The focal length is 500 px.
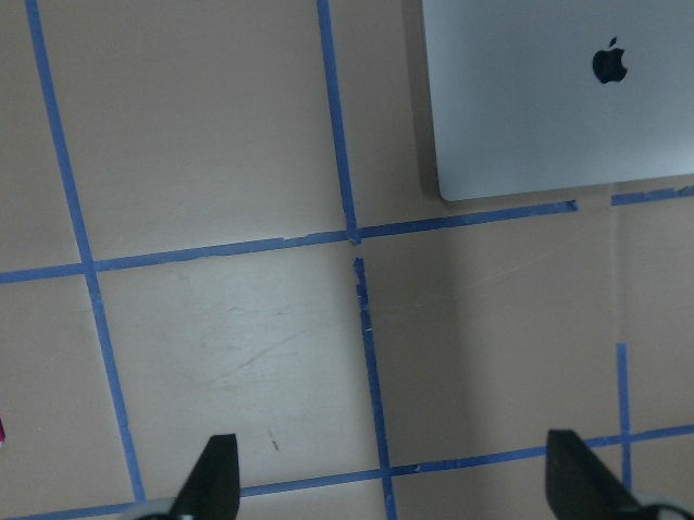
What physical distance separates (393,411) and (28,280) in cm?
34.6

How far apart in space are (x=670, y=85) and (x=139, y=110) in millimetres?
443

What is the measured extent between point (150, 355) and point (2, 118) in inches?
9.13

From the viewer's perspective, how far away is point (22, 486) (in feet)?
1.563

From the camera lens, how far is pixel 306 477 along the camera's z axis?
1.593 ft

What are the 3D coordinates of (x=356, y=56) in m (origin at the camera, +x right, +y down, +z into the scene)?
(0.008, -0.167, 0.412)

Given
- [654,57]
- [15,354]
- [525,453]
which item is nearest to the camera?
[654,57]

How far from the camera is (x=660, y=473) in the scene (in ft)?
1.645

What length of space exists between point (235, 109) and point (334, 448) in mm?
322

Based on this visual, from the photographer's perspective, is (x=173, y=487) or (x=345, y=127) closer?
(x=345, y=127)

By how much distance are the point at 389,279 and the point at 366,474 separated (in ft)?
0.642

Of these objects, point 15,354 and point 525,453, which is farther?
point 525,453

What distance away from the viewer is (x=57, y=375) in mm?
456

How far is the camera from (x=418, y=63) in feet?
1.363

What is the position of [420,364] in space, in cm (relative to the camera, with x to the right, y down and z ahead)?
(6.8, 9.8, 46.7)

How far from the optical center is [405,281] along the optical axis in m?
0.451

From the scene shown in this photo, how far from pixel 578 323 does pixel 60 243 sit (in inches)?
18.43

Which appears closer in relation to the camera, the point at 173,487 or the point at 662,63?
the point at 662,63

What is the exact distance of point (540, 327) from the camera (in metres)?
0.465

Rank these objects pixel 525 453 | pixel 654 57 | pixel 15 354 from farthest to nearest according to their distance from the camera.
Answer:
pixel 525 453, pixel 15 354, pixel 654 57

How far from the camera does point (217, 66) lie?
41.0cm

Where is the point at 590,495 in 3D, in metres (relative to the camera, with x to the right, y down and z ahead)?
(0.057, 0.056, 0.118)

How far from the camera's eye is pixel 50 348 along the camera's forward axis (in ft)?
1.481
